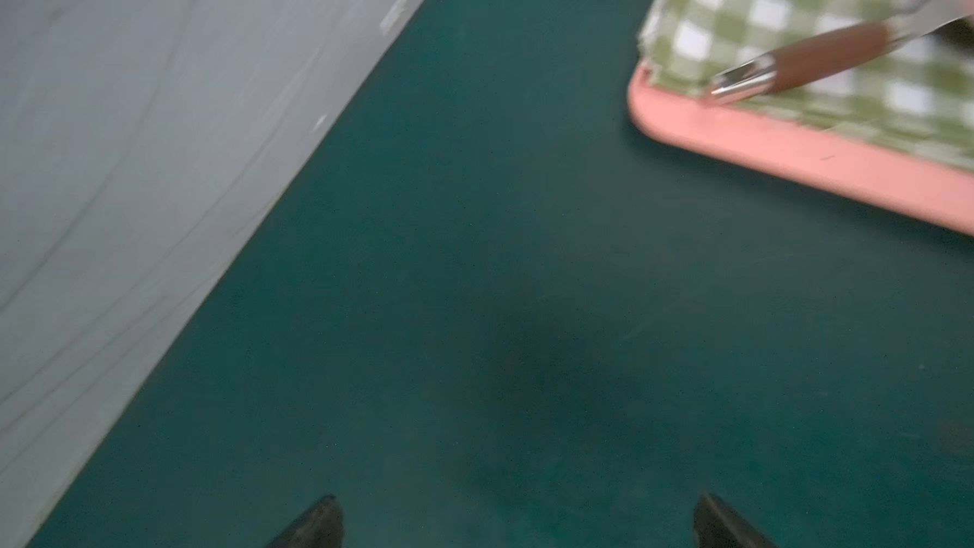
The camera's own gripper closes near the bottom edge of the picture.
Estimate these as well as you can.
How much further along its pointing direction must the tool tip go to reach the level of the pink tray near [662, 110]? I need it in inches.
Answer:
8.9
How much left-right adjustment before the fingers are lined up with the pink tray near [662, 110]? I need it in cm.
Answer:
10.1 to the right
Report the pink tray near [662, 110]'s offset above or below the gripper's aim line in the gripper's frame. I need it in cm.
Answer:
9.4 up
